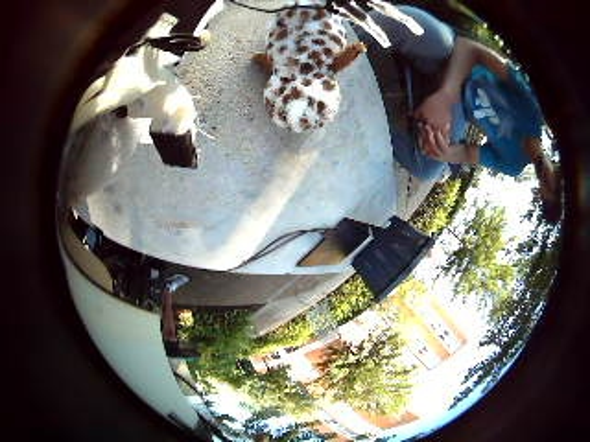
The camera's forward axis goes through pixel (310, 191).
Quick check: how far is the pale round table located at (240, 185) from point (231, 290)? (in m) 1.529 meters
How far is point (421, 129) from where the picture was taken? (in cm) 31.1 centimeters
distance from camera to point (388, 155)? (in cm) 39.2 centimeters
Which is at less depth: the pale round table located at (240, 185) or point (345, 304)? The pale round table located at (240, 185)
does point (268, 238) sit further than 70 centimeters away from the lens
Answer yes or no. No
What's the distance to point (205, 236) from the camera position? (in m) 0.223 meters
